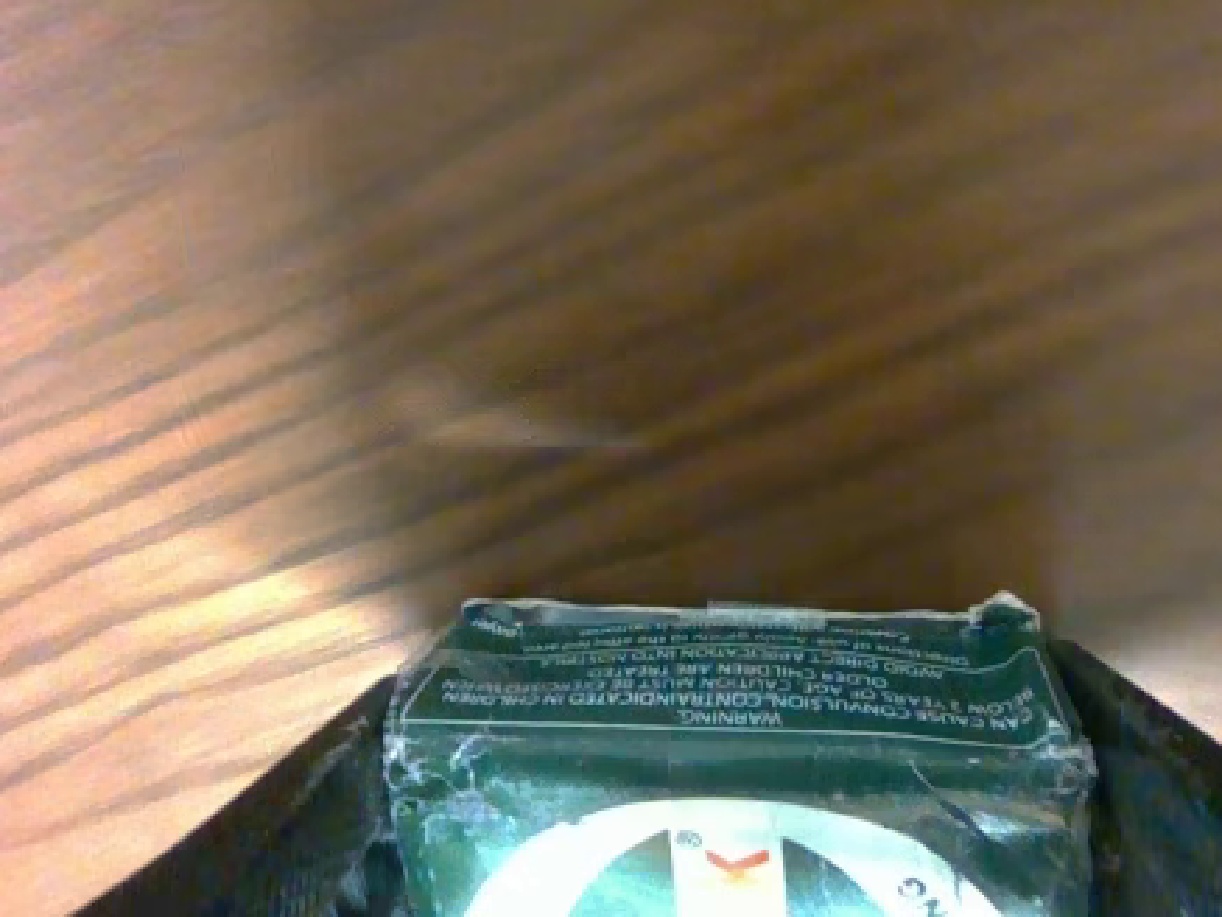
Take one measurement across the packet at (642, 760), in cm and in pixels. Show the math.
Physical size ≈ 5.9 cm
Edges: (387, 764), (1091, 753)
Size in the image = √((1091 − 387)² + (764 − 753)²) = 704 px
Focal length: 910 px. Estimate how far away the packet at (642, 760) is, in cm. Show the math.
Distance from the camera = focal length × physical size ÷ size in the image = 910 × 5.9 ÷ 704 = 7.6 cm
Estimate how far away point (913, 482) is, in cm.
9.1
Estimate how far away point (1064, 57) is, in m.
0.08
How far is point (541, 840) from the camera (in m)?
0.08
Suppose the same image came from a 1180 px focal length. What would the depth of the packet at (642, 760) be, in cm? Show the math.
Distance from the camera = focal length × physical size ÷ size in the image = 1180 × 5.9 ÷ 704 = 9.9 cm
